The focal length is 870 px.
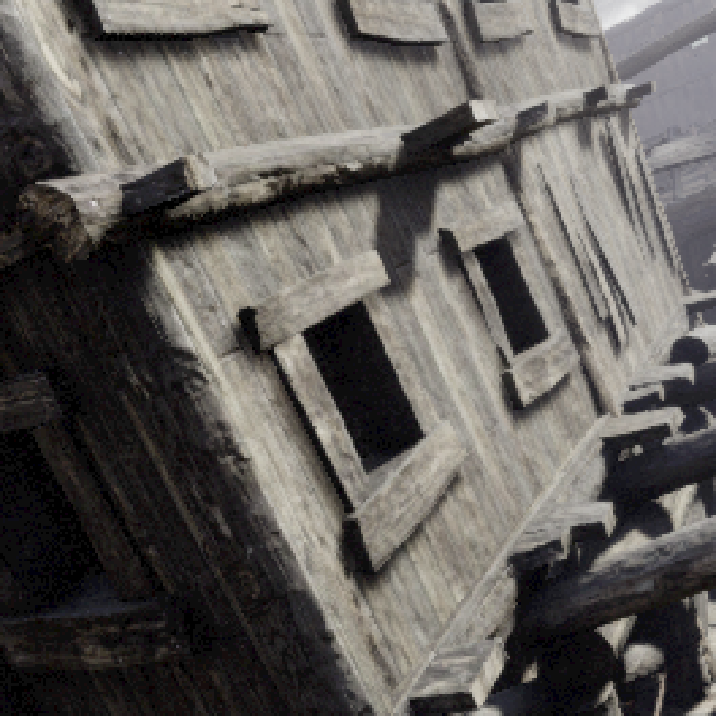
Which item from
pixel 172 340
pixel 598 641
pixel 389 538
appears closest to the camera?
pixel 172 340

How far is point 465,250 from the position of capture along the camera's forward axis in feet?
20.7

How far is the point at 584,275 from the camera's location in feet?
27.0

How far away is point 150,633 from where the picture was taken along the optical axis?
429cm

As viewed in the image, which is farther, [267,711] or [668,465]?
[668,465]

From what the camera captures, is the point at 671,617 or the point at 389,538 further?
the point at 671,617

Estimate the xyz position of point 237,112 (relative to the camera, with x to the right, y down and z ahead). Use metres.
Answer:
(-0.59, -1.22, 4.91)

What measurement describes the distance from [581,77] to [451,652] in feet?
25.4

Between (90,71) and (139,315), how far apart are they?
3.64 feet

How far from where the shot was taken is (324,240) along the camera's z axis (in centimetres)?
514

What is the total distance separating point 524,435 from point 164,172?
11.7ft

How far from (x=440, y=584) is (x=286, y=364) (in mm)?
1595

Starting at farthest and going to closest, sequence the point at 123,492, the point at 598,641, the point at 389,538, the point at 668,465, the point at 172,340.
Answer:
the point at 668,465
the point at 598,641
the point at 389,538
the point at 123,492
the point at 172,340

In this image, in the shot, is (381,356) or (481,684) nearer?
(481,684)

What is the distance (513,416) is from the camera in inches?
250

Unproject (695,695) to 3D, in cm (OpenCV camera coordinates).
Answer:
(331, 330, 776)

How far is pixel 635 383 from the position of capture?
8385 mm

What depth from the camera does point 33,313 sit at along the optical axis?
413 centimetres

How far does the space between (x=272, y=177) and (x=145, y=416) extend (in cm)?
146

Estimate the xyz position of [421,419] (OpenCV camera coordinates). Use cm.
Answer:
(41, 40, 525)

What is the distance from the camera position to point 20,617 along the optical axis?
15.6ft

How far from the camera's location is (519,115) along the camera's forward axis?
25.6 ft

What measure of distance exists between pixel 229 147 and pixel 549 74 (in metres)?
5.53
